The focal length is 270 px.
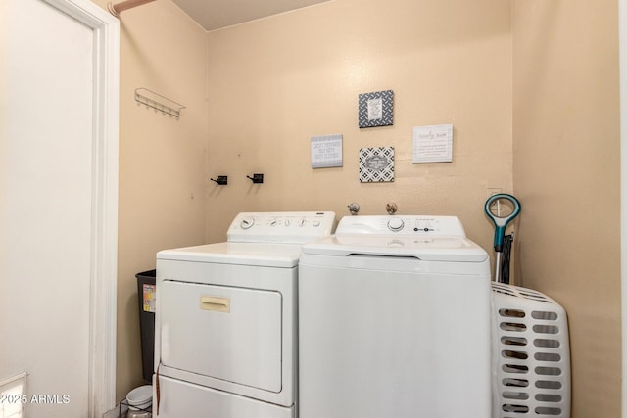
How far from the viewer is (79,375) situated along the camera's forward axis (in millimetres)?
1433

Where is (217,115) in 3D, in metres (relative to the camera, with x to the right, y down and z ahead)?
(-0.79, -0.77, 2.26)

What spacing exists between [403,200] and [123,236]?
1690 mm

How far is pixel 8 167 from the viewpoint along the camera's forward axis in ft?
3.84

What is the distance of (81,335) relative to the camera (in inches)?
56.9

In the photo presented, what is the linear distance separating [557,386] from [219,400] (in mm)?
1312

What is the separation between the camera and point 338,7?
6.31ft

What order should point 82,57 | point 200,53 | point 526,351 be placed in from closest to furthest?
1. point 526,351
2. point 82,57
3. point 200,53

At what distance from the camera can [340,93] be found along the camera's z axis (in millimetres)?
1913

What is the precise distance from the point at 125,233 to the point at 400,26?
6.97ft

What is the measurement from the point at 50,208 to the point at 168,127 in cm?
85

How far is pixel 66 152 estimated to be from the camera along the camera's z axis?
1.38m

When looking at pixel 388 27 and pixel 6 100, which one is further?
pixel 388 27

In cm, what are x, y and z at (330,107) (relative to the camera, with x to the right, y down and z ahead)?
(12, -72, 193)

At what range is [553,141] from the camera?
106cm

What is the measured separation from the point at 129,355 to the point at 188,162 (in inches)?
51.8

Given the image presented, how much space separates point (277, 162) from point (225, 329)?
4.14 feet

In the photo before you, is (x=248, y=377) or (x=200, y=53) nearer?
(x=248, y=377)

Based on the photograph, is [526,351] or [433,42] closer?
[526,351]

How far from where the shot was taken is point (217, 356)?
3.79 ft

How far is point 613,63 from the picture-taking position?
27.6 inches

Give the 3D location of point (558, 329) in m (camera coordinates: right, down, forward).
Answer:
(0.90, 0.44, 1.01)

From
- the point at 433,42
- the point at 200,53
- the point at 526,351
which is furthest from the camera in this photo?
the point at 200,53
